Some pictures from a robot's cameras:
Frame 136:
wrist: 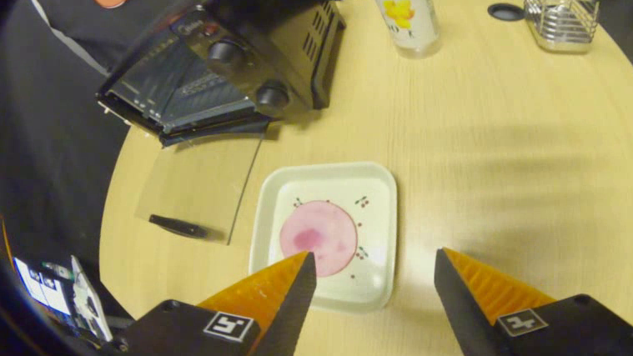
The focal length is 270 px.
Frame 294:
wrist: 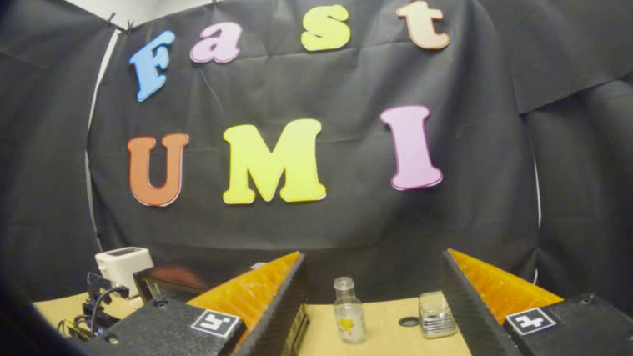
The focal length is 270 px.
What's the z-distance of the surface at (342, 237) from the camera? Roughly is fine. 84 cm
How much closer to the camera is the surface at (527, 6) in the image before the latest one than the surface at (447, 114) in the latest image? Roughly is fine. 62 cm
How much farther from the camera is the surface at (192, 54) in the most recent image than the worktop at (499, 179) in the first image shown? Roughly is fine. 76 cm
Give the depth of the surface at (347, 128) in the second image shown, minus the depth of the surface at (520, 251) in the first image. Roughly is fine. 71 cm
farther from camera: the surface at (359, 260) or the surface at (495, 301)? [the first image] the surface at (359, 260)
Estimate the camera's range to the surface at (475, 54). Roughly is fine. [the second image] 80 cm
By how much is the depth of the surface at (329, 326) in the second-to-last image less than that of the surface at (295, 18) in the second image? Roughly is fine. 71 cm
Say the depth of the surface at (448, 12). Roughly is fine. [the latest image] 83 cm
